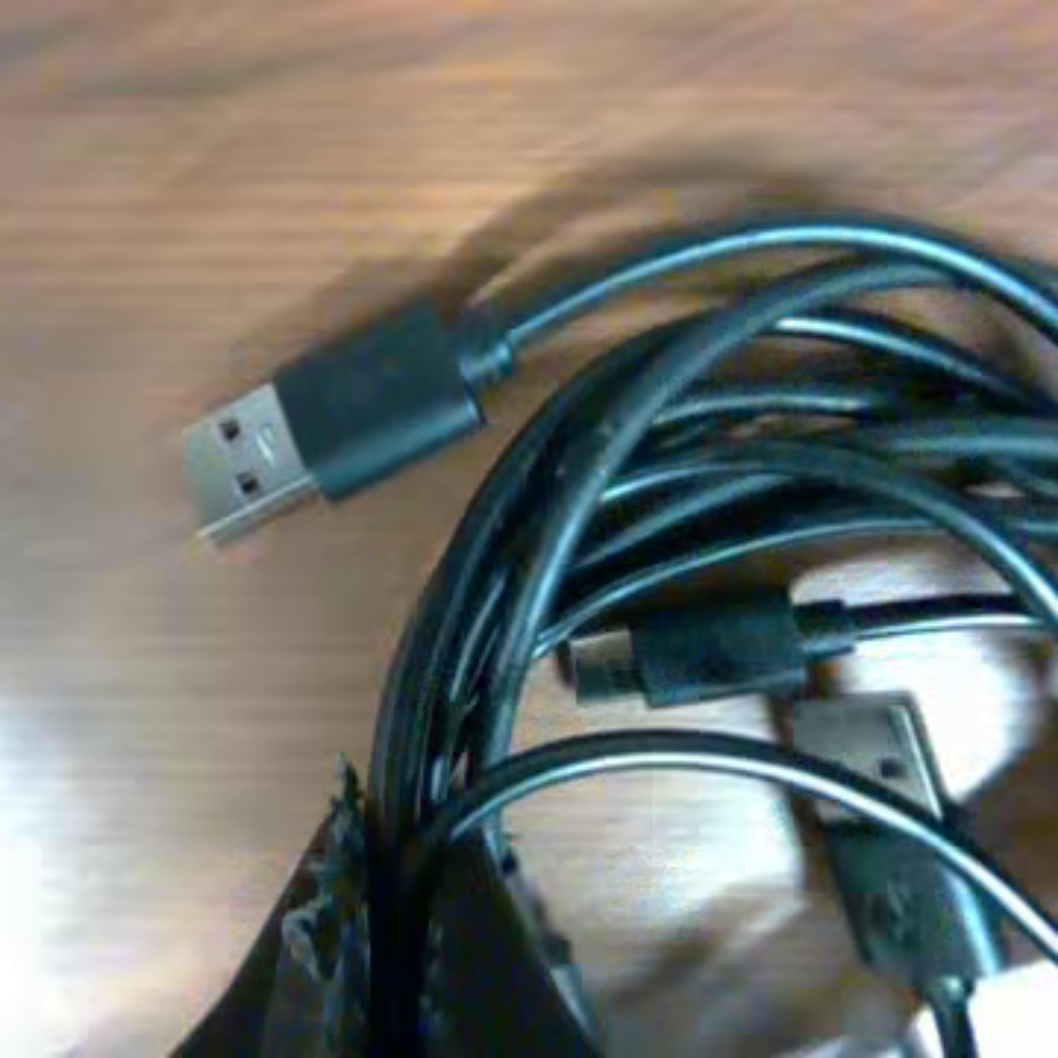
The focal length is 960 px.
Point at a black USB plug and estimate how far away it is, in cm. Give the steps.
Pixel: (368, 401)
Endpoints: (311, 355), (375, 481)
Size in pixels = sqrt((375 - 311)^2 + (481 - 355)^2) = 141 px
True size ≈ 1.9 cm
Depth = focal length * true size / size in pixels = 960 * 1.9 / 141 = 12.9 cm
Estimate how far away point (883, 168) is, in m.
0.129
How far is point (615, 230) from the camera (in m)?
0.132
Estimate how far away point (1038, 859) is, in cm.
13.5
